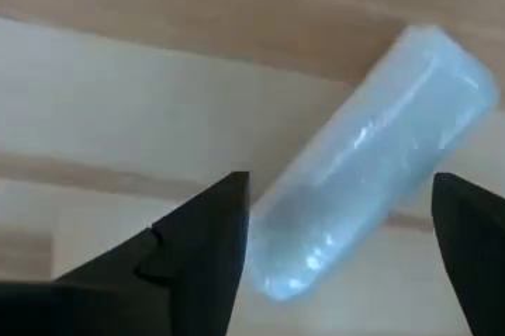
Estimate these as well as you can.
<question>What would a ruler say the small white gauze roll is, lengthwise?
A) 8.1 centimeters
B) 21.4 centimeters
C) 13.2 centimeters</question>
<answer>A</answer>
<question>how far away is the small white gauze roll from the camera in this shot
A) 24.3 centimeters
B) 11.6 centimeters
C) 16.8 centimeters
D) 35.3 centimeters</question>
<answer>B</answer>
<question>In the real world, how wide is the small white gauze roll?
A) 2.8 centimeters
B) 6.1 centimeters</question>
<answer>A</answer>
